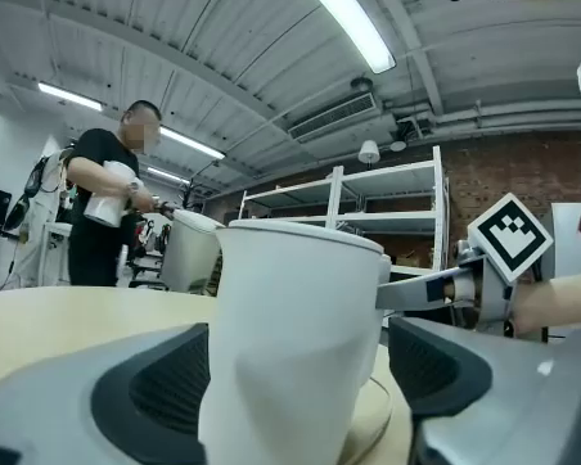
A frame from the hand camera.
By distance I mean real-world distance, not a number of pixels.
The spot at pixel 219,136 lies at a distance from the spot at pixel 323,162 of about 200.1 centimeters.
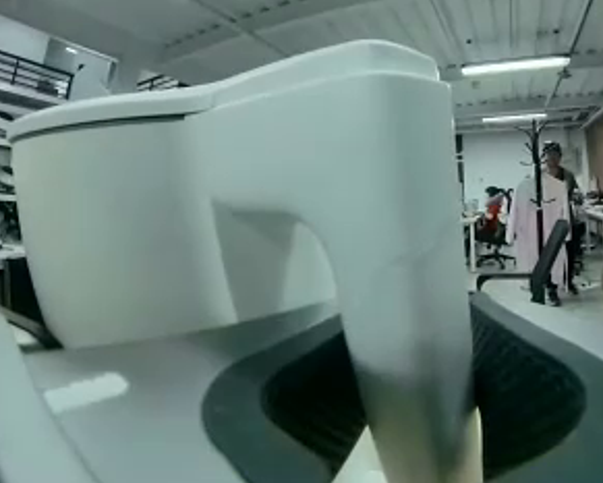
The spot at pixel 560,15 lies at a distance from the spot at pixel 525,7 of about 43.1 centimeters.
